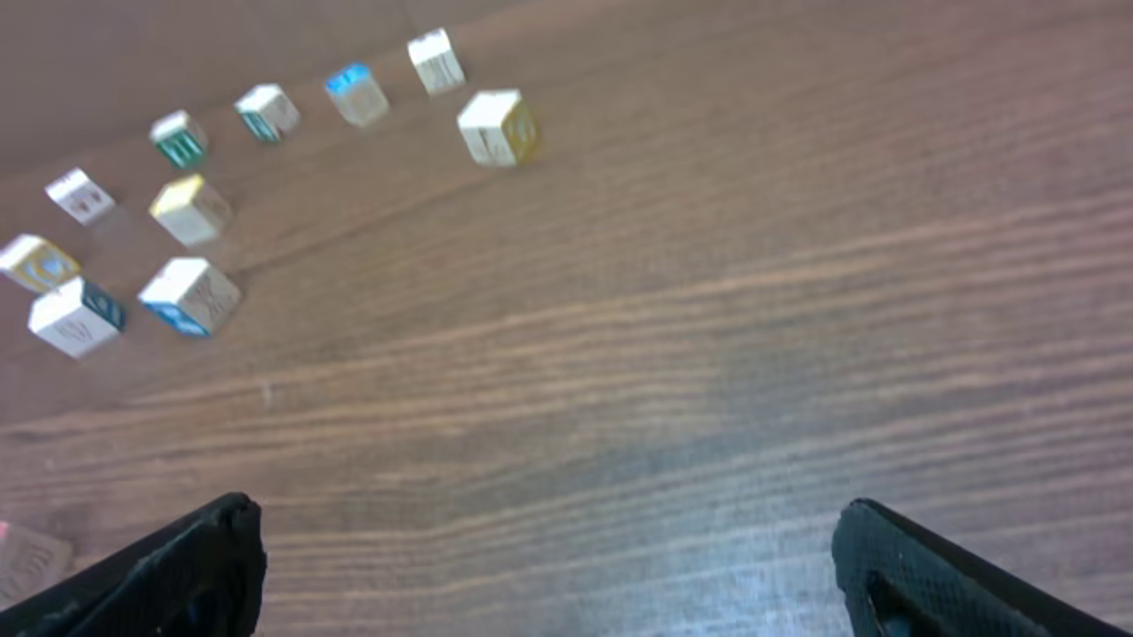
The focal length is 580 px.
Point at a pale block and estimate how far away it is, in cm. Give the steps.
Pixel: (190, 294)
Edges: (161, 271), (222, 321)
Apparent size = sqrt((222 - 161)^2 + (321 - 271)^2) = 79 px
Real size ≈ 4.4 cm
Distance from the camera = focal length * real size / apparent size = 580 * 4.4 / 79 = 32.3 cm
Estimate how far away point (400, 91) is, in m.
0.457
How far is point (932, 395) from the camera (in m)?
0.177
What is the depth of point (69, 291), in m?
0.343
